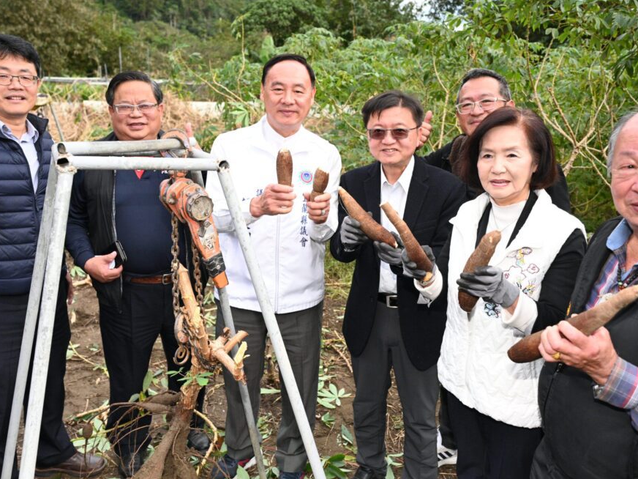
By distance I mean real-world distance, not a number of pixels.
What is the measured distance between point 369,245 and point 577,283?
3.23 ft

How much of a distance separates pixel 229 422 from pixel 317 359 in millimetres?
555

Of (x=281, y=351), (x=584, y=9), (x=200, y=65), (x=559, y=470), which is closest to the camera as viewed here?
(x=559, y=470)

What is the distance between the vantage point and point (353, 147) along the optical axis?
5621 mm

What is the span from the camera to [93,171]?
103 inches

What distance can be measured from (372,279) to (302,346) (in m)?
0.52

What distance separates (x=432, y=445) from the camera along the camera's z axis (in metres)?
2.47

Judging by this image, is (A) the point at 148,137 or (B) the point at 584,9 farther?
(B) the point at 584,9

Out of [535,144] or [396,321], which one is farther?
[396,321]

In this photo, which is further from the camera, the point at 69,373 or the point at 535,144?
the point at 69,373

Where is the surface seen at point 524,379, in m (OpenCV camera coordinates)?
(0.72, 0.49, 1.83)

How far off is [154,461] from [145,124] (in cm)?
156

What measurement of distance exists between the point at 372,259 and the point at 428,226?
0.30 meters

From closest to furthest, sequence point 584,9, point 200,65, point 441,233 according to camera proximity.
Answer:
point 441,233 → point 584,9 → point 200,65

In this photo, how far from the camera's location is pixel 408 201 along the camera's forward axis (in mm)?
2361

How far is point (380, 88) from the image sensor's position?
5.19 meters

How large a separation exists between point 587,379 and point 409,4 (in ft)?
60.8

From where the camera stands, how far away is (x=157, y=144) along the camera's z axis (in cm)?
193

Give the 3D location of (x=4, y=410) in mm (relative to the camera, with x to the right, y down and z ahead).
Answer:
(-1517, 822, 2564)

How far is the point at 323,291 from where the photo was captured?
2719 millimetres

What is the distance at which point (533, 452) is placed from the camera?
1885 mm

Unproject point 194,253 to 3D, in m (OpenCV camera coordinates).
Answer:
(-0.44, 0.05, 1.88)

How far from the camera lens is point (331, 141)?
5.58 m
